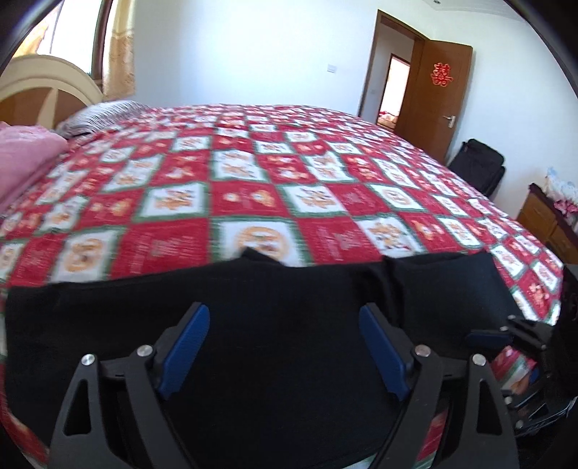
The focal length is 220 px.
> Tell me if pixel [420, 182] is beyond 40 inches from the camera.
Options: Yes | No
No
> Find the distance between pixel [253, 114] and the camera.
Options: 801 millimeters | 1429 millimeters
801 millimeters
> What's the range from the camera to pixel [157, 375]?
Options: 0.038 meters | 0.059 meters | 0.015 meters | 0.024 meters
0.059 meters
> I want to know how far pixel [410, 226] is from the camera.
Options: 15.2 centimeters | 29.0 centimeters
29.0 centimeters
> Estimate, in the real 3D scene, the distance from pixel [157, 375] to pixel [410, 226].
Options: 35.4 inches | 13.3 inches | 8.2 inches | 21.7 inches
13.3 inches
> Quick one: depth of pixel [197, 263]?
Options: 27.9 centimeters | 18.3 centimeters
18.3 centimeters
